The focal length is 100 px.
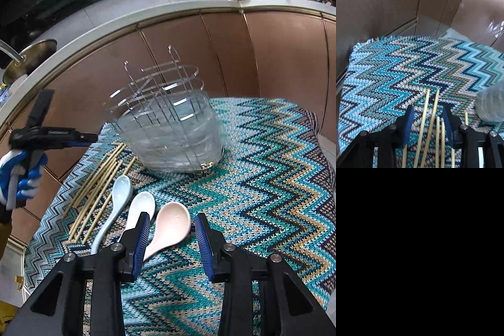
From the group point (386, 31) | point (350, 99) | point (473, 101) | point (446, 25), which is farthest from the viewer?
point (446, 25)

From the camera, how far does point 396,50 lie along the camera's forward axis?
214 millimetres

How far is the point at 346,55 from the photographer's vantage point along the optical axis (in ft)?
0.67

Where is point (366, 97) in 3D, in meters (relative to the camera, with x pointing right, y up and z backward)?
(-0.101, -0.024, -0.169)

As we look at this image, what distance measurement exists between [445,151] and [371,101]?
161 millimetres

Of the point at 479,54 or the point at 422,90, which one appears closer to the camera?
the point at 422,90

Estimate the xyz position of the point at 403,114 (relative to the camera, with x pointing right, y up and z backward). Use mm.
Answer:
(-29, -52, -166)

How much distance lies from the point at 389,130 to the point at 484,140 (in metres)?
0.08

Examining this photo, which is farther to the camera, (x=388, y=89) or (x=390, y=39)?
(x=390, y=39)

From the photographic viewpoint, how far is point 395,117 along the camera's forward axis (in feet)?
0.53

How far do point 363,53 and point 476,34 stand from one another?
0.94m

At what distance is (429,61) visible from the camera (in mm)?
211

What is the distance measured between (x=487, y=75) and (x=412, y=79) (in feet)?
0.63

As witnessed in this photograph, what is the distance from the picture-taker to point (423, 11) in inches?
14.13

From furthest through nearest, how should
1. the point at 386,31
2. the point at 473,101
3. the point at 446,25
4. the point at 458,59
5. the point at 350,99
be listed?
the point at 446,25 → the point at 386,31 → the point at 458,59 → the point at 473,101 → the point at 350,99

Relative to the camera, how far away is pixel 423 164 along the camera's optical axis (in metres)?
0.13

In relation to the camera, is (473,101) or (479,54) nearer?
(473,101)

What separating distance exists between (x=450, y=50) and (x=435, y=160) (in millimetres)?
240

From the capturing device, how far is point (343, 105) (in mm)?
157

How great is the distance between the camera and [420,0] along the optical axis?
28.7 centimetres

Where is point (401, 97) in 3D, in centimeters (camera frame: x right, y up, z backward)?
(-3.3, -2.4, -17.6)

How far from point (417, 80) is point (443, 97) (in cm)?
5.8

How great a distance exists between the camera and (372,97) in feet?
0.56
